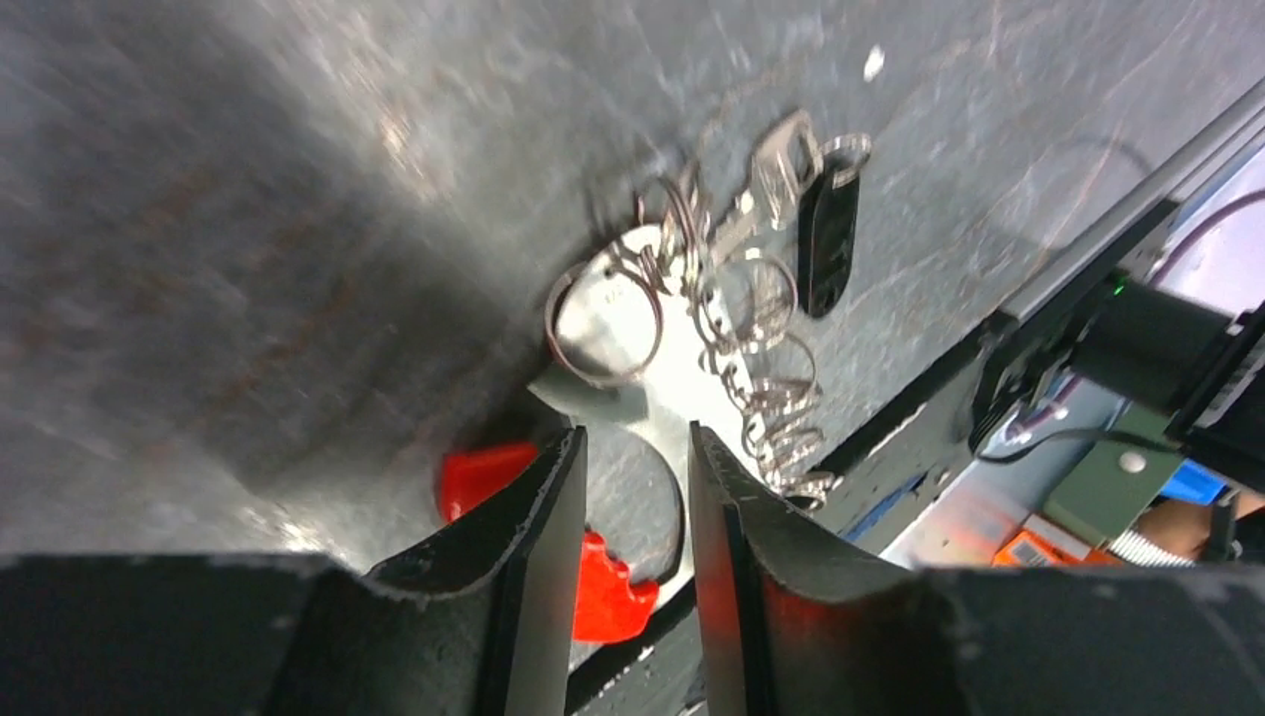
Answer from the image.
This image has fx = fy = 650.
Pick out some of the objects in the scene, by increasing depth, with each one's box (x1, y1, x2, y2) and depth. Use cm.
1. metal key ring: [544, 263, 664, 388]; 12.6 cm
2. metal key ring: [637, 158, 707, 237]; 13.4 cm
3. metal key ring: [656, 176, 704, 300]; 13.6 cm
4. silver key: [712, 109, 822, 264]; 15.3 cm
5. metal key ring: [819, 133, 873, 188]; 16.5 cm
6. black key fob: [797, 134, 871, 319]; 16.5 cm
7. metal key ring: [698, 249, 798, 354]; 17.9 cm
8. red plastic object: [439, 443, 659, 644]; 18.9 cm
9. metal key ring: [741, 413, 810, 458]; 20.3 cm
10. metal key ring: [721, 333, 820, 418]; 21.3 cm
11. metal key ring: [755, 427, 823, 488]; 21.9 cm
12. green box: [1043, 407, 1183, 547]; 66.3 cm

